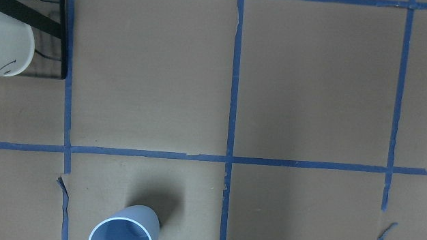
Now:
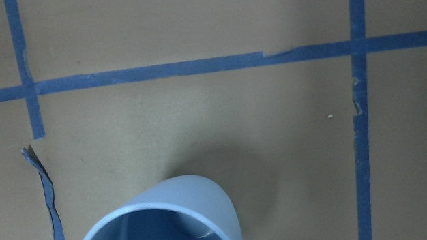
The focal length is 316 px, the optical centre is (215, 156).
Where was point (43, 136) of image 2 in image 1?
[69, 173]
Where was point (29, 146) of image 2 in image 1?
[60, 177]
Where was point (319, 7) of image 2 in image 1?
[214, 139]
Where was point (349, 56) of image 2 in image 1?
[224, 163]
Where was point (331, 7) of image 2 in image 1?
[219, 140]
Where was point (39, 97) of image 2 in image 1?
[71, 153]
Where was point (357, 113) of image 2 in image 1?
[225, 189]
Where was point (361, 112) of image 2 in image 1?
[226, 189]
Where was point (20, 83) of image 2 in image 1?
[63, 144]
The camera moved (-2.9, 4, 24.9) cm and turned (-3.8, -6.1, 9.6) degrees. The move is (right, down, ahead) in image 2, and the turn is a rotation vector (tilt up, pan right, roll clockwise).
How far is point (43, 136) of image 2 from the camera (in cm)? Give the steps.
Same point in image 1: (69, 173)
Lens distortion: small
Without the rotation = (69, 173) rotated by (3.8, 6.1, -9.6) degrees = (111, 172)
Disparity in x = 111 − 43 = 68 px
Pixels from centre = 111 − 215 = -104 px
Depth = (focal length × move right − pixels from centre × move ahead) / disparity = (316 × (-2.9) − (-104) × 24.9) / 68 = (-916.4 − (-2589.6)) / 68 = 1673.2 / 68 = 24.6 cm
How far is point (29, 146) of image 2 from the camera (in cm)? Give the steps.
Same point in image 1: (60, 177)
Lens distortion: small
Without the rotation = (60, 177) rotated by (3.8, 6.1, -9.6) degrees = (104, 177)
Disparity in x = 104 − 29 = 75 px
Pixels from centre = 104 − 215 = -111 px
Depth = (focal length × move right − pixels from centre × move ahead) / disparity = (316 × (-2.9) − (-111) × 24.9) / 75 = (-916.4 − (-2763.9)) / 75 = 1847.5 / 75 = 24.6 cm
